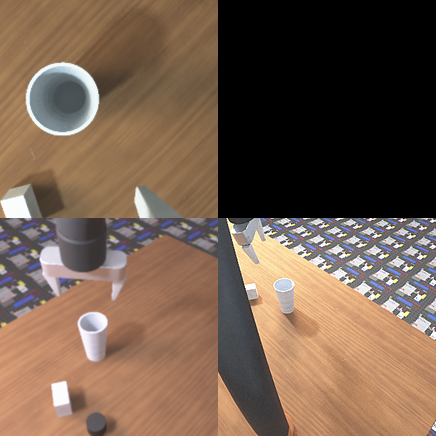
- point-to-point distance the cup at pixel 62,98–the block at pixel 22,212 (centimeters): 14.9
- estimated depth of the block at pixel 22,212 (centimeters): 34.3
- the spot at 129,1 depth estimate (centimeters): 38.6
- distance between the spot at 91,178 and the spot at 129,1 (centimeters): 23.5
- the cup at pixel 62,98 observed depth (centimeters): 38.3
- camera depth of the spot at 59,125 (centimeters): 30.3
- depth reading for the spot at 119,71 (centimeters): 39.0
